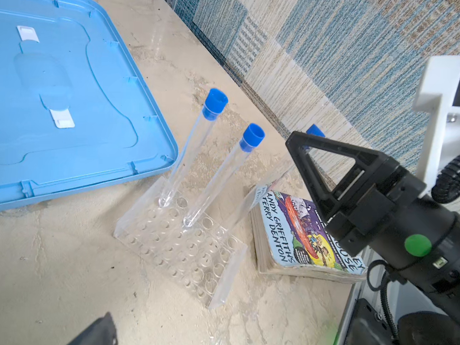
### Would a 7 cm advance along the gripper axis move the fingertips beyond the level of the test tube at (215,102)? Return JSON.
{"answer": false}

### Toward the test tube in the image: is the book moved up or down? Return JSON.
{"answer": "up"}

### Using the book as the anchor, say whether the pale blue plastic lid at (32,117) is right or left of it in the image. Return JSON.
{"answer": "left"}

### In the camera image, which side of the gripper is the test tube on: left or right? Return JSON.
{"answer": "left"}

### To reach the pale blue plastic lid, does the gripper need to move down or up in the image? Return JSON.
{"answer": "up"}

